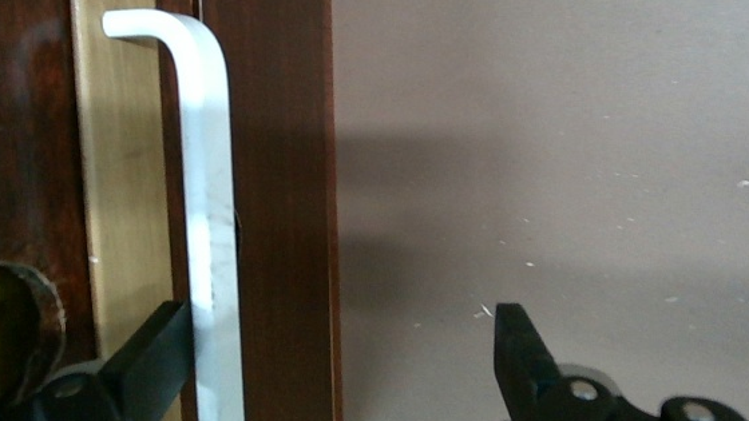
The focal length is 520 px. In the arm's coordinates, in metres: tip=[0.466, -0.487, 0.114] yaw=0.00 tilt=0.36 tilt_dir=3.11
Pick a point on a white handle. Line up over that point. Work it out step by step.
White handle: at (193, 47)
Spot straight below the gripper: (434, 232)
Error right in the image ≈ -0.023 m
Error up in the image ≈ 0.087 m
Image right, in the arm's axes = (cos(yaw), sin(yaw)) = (cos(0.00), sin(0.00)) = (1.000, 0.000)
Image up, in the arm's axes = (-sin(yaw), cos(yaw)) = (0.000, 1.000)
Move = error right × image right + error up × image up = -0.023 × (1.000, 0.000) + 0.087 × (0.000, 1.000) = (-0.023, 0.087) m
Target = tip + move = (0.466, -0.487) + (-0.023, 0.087) = (0.443, -0.400) m
Length of the move = √((-0.023)² + 0.087²) = 0.090 m
Lined up already (within 0.02 m)? 0.090 ≥ 0.02, so no
